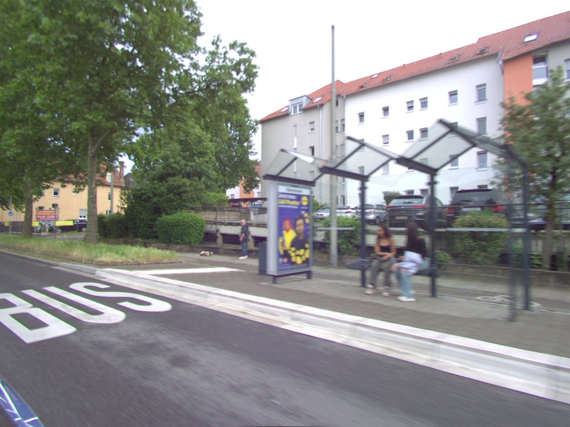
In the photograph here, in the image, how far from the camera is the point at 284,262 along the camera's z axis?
25.9 feet

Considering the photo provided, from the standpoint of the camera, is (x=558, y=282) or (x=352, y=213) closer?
(x=558, y=282)

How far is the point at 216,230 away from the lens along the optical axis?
19.5 m

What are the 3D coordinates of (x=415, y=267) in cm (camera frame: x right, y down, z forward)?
(231, 92, 628)

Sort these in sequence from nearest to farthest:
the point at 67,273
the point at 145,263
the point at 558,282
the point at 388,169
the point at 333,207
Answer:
the point at 558,282, the point at 67,273, the point at 145,263, the point at 333,207, the point at 388,169

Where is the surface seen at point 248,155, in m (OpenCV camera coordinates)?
(-4.36, -6.83, 42.88)

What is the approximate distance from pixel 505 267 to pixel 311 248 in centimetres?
523

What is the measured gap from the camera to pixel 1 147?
1932 cm

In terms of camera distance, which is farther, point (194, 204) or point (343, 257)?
point (194, 204)

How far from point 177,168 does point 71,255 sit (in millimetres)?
14630

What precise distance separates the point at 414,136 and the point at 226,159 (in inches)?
793

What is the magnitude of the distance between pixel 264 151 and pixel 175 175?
59.1ft

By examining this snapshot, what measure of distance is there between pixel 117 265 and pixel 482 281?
33.9 ft

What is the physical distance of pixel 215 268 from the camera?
11.0 meters

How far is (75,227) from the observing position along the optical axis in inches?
1664

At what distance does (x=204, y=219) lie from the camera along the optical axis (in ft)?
64.2

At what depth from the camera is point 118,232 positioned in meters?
24.9

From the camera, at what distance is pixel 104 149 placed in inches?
627

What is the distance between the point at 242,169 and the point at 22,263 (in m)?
31.3

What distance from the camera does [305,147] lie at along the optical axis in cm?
3940

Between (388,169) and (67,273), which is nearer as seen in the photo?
(67,273)

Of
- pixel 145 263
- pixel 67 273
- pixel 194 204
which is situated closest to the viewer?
pixel 67 273

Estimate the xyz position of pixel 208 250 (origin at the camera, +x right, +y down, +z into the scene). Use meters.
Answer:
(-3.80, 1.78, 17.68)
